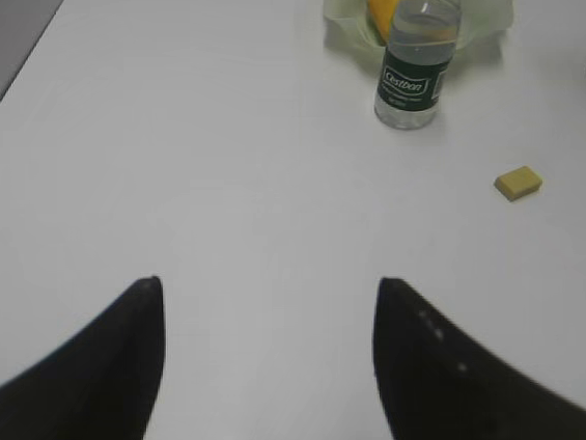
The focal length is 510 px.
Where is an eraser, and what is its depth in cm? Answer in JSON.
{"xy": [518, 182], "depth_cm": 43.4}
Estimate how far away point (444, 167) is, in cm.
46.2
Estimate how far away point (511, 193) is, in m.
0.429
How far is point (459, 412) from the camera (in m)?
0.073
